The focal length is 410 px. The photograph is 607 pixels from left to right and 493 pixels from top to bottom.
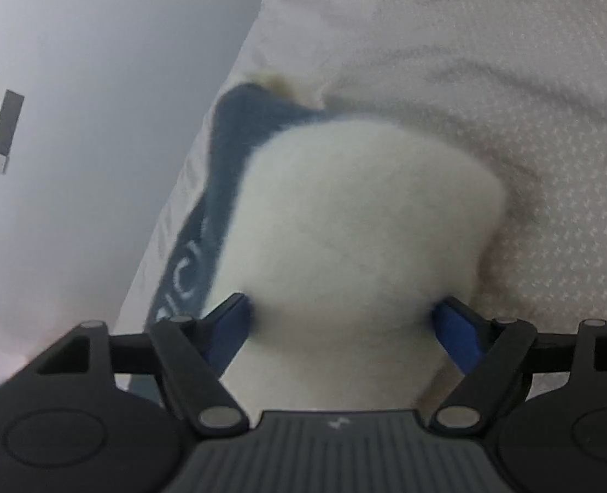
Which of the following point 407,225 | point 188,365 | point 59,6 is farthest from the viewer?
point 59,6

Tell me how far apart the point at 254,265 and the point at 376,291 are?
4.1cm

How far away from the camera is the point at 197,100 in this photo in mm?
1494

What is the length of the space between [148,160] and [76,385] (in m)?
1.667

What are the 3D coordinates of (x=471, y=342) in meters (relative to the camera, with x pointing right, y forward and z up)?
(0.042, 0.096, -0.025)

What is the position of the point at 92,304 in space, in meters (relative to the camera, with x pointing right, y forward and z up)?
(-1.072, 1.861, -0.312)

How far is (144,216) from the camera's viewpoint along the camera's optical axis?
170.1 centimetres

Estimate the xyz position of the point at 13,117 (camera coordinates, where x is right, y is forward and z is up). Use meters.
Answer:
(-1.229, 1.318, 0.493)

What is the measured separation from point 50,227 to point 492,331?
1.929 meters

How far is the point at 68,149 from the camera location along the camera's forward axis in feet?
4.782

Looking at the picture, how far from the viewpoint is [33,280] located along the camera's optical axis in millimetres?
1675

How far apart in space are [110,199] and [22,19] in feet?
2.849

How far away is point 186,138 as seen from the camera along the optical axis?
1.567 m

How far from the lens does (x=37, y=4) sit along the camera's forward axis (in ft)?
3.669

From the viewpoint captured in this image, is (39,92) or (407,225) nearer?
(407,225)

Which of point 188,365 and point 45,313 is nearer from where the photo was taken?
point 188,365

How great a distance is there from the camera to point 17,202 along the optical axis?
4.882 ft

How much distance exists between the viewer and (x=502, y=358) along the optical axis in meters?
0.075

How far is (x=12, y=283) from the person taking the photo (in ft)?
5.366

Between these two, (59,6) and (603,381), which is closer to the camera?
(603,381)

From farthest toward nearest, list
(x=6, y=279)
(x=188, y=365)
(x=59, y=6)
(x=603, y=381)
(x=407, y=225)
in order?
(x=6, y=279) > (x=59, y=6) > (x=407, y=225) > (x=188, y=365) > (x=603, y=381)

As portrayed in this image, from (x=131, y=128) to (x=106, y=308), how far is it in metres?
0.941

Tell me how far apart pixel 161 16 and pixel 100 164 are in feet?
2.129
